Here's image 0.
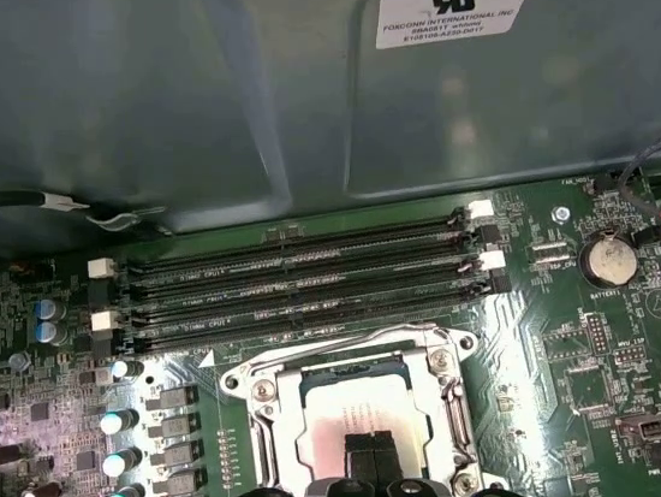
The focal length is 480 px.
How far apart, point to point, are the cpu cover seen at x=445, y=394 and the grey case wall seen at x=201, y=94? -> 135 mm.
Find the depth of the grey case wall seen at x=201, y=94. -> 114 mm.
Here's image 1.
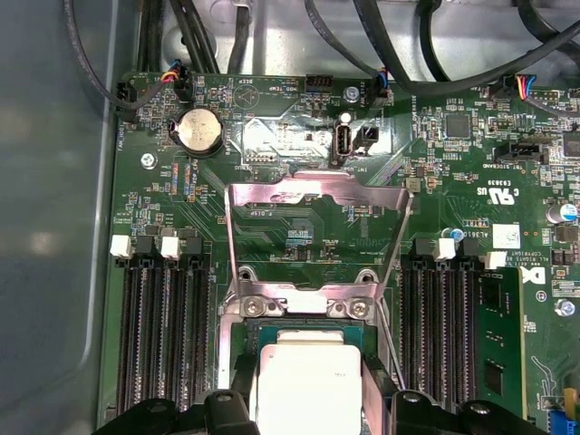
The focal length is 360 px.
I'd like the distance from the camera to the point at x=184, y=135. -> 163 mm.
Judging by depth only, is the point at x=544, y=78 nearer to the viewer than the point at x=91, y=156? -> No.
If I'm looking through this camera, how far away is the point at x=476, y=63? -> 189 mm.
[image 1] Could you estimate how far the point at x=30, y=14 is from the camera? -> 114 mm.
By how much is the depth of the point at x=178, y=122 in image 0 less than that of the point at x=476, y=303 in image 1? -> 33 mm.
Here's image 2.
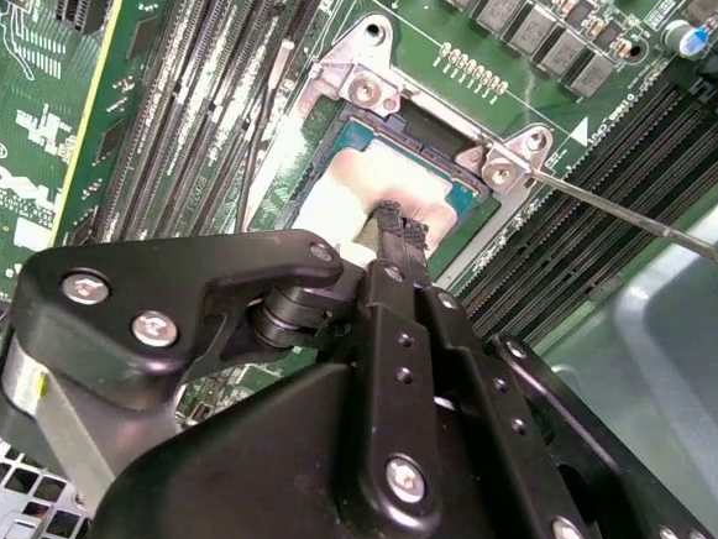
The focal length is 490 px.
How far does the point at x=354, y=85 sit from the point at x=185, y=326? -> 86 mm.
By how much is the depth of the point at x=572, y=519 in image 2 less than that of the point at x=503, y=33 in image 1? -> 123 mm.
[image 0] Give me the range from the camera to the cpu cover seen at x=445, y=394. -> 180 mm.
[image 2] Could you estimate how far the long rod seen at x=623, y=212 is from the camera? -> 110 mm.
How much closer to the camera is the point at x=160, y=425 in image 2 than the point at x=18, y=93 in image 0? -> 37 mm.
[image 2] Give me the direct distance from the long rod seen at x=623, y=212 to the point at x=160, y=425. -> 102 mm.
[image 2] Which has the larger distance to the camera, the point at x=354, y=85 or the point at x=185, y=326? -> The point at x=354, y=85.
